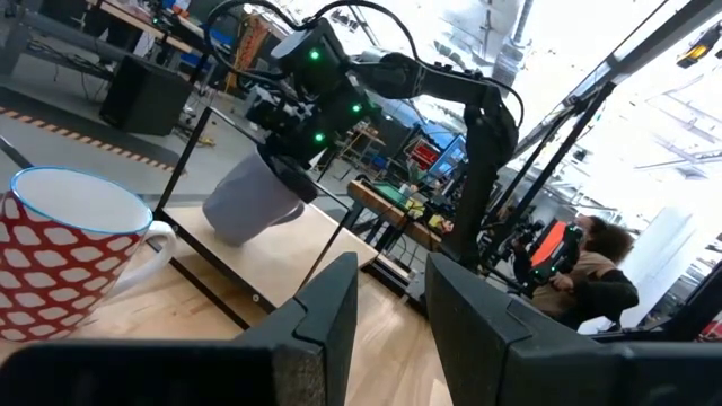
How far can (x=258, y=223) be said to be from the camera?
0.424m

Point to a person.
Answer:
(587, 271)

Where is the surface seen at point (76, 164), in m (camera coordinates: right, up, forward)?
(-1.722, 0.254, 2.166)

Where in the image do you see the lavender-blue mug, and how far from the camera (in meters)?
(251,202), 0.407 meters

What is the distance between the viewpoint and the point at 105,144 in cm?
262.3

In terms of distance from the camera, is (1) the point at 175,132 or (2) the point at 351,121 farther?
(1) the point at 175,132

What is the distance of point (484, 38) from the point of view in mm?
4148

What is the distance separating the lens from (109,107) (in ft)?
9.863

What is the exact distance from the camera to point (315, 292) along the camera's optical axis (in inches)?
3.02

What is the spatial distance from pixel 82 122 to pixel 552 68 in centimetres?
425.3

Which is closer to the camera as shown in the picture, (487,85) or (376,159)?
(487,85)

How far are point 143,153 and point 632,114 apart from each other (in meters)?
4.538

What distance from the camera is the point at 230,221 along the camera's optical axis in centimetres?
41.1

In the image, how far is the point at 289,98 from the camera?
439mm

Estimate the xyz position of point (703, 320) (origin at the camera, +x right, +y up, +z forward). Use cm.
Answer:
(54.4, -18.3, 57.9)

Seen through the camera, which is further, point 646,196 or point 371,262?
point 646,196

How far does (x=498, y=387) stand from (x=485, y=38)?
15.460 ft

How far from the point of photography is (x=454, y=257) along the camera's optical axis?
71.0 centimetres

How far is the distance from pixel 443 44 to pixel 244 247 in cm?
453.3
